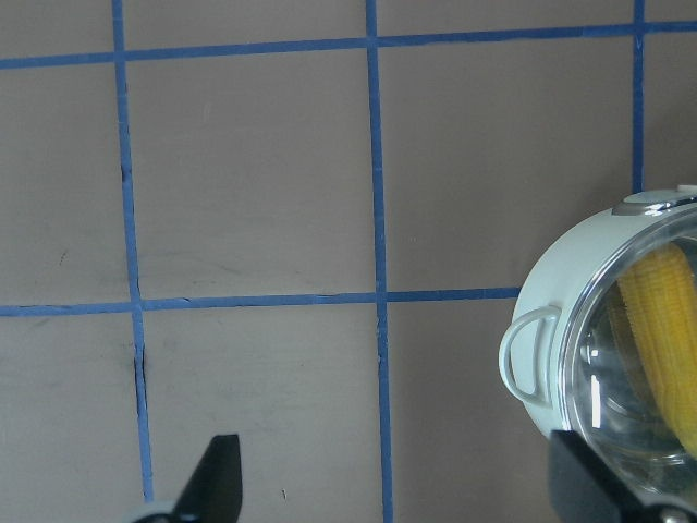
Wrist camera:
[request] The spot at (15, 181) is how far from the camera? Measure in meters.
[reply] 0.490
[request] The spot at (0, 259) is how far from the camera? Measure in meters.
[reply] 0.496
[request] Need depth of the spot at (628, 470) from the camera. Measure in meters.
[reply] 0.410
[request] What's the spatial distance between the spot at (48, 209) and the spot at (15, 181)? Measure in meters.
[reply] 0.042
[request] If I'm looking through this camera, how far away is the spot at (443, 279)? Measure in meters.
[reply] 0.480
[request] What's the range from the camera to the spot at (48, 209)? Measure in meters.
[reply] 0.491
